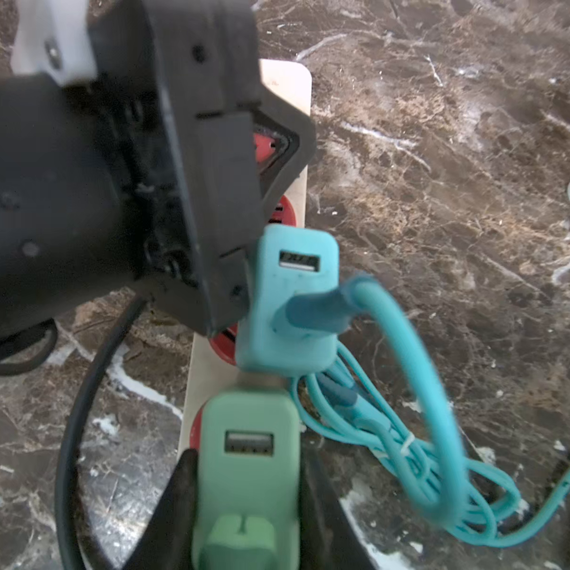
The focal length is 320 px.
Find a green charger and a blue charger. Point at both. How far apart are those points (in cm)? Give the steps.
Green charger: pixel (247, 494), depth ≈ 7.7 cm
Blue charger: pixel (280, 305), depth ≈ 9.1 cm
Gap across the image ≈ 4.3 cm
Depth gap = 9.1 − 7.7 = 1.4 cm
Straight-line distance = √(gap across the image² + depth gap²) = √(4.3² + 1.4²) = 4.5 cm
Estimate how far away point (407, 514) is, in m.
0.147
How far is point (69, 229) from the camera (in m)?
0.069
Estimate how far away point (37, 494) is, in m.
0.148
